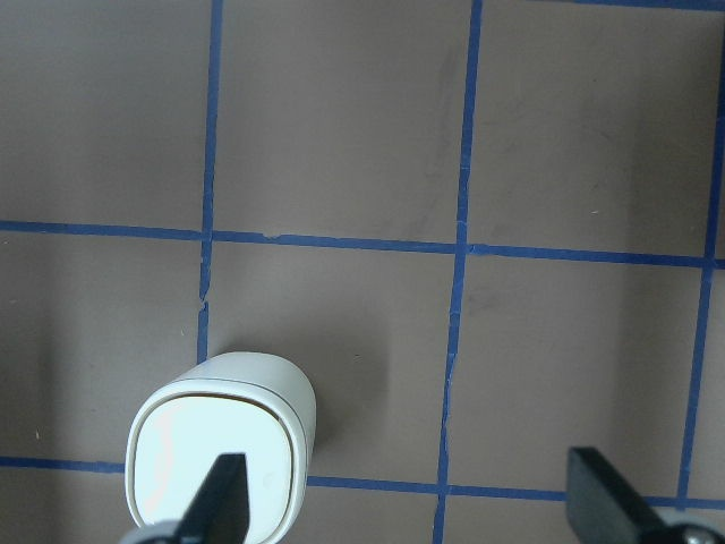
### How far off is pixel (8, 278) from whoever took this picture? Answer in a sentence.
Pixel (8, 278) lies at roughly 0.506 meters from the camera.

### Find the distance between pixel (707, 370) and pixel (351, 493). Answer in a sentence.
Pixel (707, 370) and pixel (351, 493) are 0.365 meters apart.

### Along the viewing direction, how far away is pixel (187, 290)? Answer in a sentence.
Pixel (187, 290) lies at roughly 0.504 meters from the camera.

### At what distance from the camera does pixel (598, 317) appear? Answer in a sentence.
The camera's distance to pixel (598, 317) comes out to 0.500 meters.

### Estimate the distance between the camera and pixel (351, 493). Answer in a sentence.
The distance from the camera to pixel (351, 493) is 0.518 meters.

